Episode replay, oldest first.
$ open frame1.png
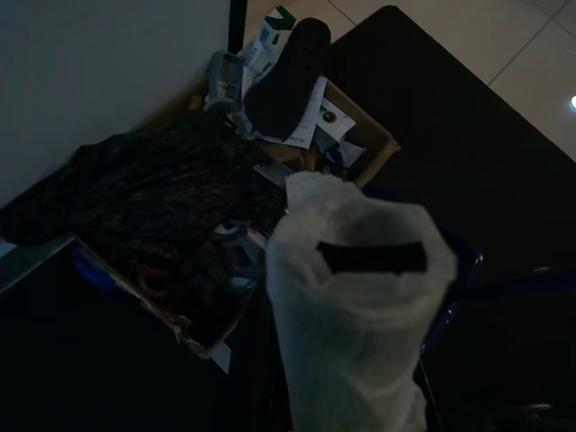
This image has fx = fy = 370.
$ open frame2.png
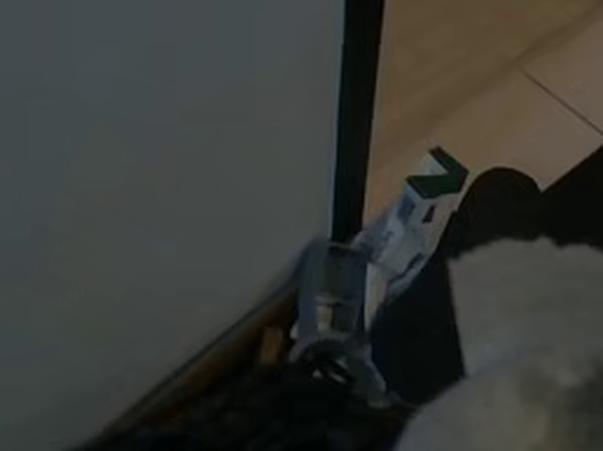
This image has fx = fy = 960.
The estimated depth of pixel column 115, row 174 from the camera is 51.2 cm.
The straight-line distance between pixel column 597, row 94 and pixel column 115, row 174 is 70.1 cm.
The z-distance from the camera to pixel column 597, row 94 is 105.6 cm.
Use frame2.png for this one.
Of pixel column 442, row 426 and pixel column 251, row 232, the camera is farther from pixel column 251, row 232.
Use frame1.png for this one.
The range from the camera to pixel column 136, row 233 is 40.2 cm.
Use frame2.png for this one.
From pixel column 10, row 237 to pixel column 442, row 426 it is 42.9 cm.
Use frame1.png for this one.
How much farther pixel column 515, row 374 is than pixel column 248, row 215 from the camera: 15.2 cm.
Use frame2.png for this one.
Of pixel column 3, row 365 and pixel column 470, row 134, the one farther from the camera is pixel column 470, row 134.
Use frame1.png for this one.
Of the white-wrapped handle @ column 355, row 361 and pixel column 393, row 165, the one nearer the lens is the white-wrapped handle @ column 355, row 361.
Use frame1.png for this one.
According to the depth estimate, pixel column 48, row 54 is 32.4 cm from the camera.
